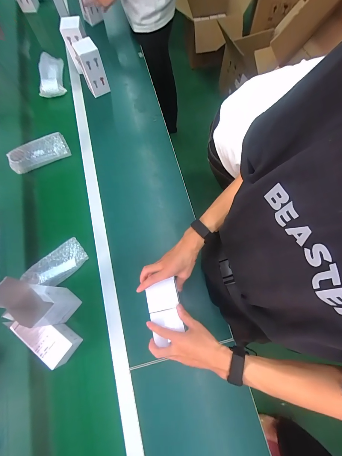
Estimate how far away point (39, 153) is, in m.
0.752
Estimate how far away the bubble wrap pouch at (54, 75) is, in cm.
89.9
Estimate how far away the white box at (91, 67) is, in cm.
84.7
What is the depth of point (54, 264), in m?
0.630
